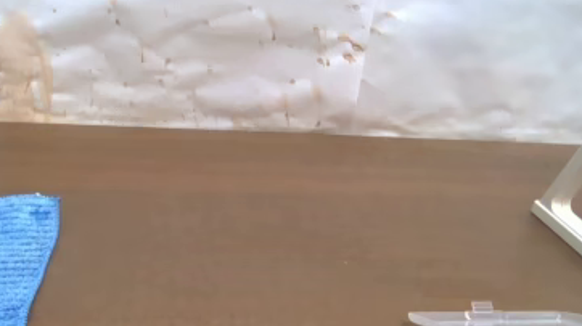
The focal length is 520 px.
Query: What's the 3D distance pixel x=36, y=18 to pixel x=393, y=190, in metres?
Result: It comes to 0.410 m.
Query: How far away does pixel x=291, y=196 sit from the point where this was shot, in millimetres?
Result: Around 506 mm.
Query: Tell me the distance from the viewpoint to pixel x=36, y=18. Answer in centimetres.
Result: Close to 52.1 cm.
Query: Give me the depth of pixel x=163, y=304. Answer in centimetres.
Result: Pixel x=163, y=304 sits about 34.3 cm away.
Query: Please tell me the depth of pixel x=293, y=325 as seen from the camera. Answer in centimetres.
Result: Its depth is about 34.9 cm.
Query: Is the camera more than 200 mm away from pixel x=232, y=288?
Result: yes
